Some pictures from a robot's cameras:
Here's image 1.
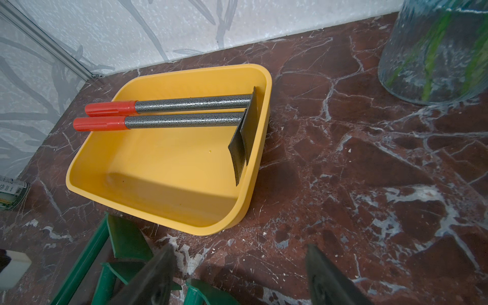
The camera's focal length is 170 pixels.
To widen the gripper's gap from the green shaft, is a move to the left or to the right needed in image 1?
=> right
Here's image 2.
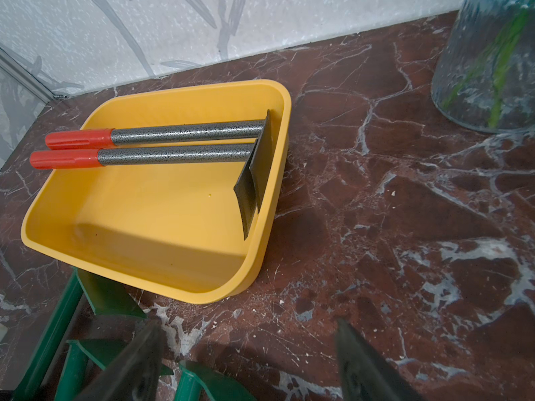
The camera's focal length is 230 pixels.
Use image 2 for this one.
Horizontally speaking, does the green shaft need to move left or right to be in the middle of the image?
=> right
